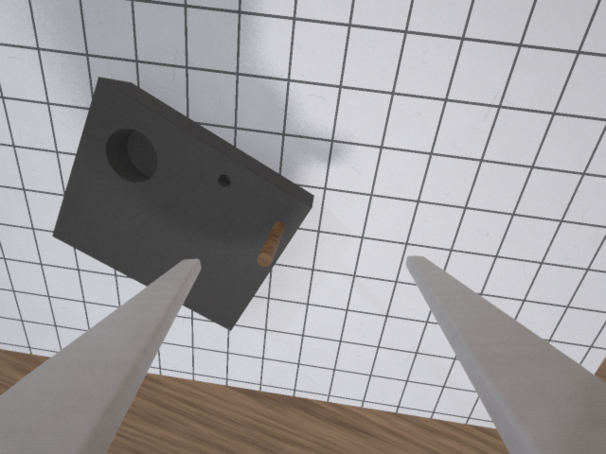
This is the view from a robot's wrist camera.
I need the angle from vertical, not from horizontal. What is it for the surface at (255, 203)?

90°

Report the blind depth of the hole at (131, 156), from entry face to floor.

1.8 cm

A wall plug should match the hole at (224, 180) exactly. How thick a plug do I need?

0.7 cm

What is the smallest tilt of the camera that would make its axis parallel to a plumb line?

21°

